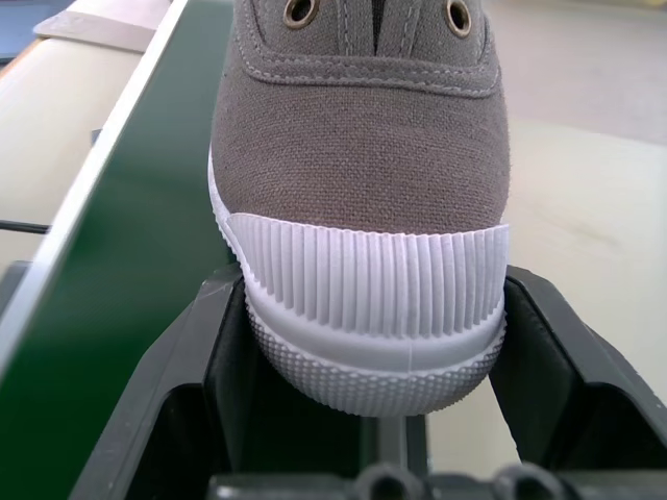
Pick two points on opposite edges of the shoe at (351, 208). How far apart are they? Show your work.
Physical size ~ 5.9 cm
Edges: (214, 208), (503, 208)
Size in the image = 503 - 214 = 289 px
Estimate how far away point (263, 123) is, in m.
0.077
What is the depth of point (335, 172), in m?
0.071
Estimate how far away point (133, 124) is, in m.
0.140
